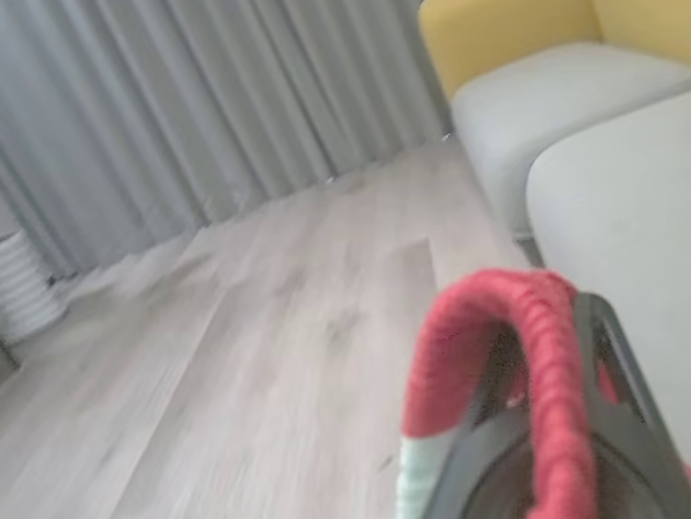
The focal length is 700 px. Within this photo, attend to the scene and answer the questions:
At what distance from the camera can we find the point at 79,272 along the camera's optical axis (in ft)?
12.204

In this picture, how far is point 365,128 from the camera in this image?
3444 millimetres

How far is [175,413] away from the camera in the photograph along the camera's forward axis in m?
1.859

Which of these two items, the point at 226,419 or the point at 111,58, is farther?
the point at 111,58

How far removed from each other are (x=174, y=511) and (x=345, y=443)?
13.58 inches

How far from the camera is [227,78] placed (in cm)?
341.7

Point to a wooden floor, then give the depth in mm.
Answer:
(211,430), 1692 mm

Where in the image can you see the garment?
(552, 488)

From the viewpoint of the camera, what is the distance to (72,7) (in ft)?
11.054

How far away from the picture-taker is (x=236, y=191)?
11.699 feet

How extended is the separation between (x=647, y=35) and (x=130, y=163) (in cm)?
243.4

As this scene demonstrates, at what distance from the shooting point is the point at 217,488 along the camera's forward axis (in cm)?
146.8

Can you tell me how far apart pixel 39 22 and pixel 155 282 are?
49.85 inches

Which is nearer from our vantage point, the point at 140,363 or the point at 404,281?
the point at 404,281

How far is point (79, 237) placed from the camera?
12.030 ft

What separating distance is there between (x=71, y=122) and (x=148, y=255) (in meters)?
0.658

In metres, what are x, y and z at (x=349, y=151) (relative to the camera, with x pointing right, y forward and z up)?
(0.032, 3.483, 0.512)

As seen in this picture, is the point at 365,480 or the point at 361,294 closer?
the point at 365,480

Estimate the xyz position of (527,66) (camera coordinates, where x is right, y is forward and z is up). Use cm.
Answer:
(56.3, 216.4, 61.2)
